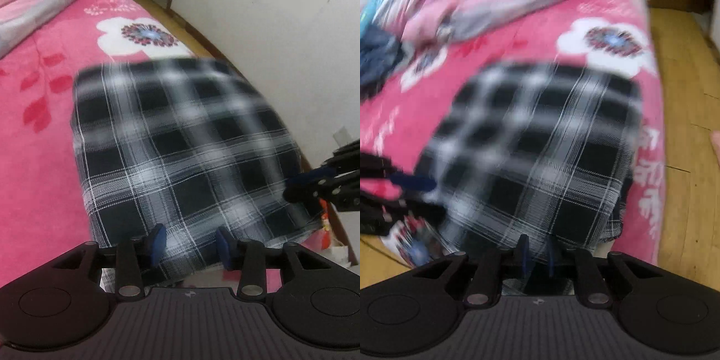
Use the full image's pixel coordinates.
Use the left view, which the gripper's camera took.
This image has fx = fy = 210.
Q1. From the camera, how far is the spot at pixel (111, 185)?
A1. Approx. 15.5 cm

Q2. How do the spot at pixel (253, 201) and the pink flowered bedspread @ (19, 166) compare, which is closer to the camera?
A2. The spot at pixel (253, 201)

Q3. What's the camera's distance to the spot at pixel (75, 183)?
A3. Approx. 21.5 cm

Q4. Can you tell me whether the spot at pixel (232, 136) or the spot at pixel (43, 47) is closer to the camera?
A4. The spot at pixel (232, 136)

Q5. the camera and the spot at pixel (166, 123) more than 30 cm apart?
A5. No

